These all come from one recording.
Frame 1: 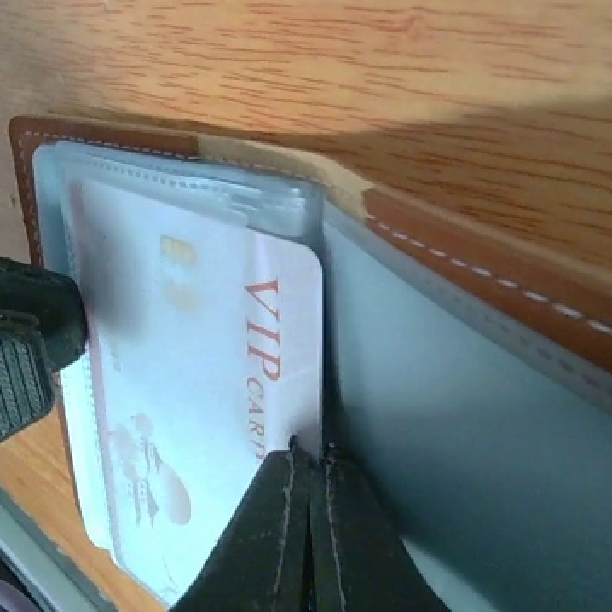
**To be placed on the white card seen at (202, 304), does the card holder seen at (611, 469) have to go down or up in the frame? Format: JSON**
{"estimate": "up"}

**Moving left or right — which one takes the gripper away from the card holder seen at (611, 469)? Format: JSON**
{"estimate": "left"}

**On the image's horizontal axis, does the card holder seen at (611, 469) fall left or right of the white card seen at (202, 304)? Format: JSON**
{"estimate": "right"}

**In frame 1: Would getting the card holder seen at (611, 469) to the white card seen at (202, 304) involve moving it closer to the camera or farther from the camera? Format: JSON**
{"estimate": "farther"}

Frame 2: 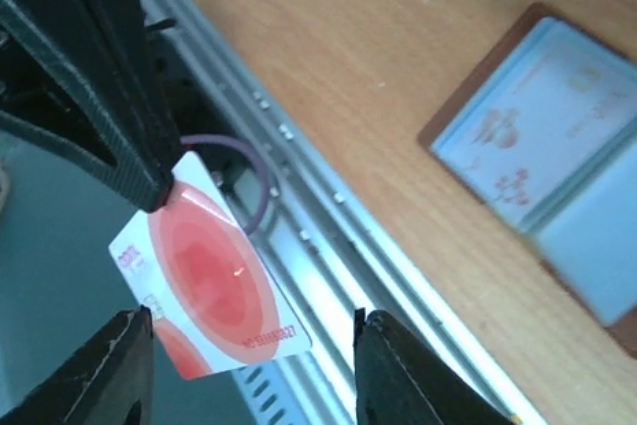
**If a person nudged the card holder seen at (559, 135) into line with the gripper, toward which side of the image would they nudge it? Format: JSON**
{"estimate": "left"}

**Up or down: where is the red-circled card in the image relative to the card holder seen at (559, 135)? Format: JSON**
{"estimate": "down"}

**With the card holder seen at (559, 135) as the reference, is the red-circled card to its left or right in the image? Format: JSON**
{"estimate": "left"}

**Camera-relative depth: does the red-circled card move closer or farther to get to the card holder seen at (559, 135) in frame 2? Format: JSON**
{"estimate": "farther"}

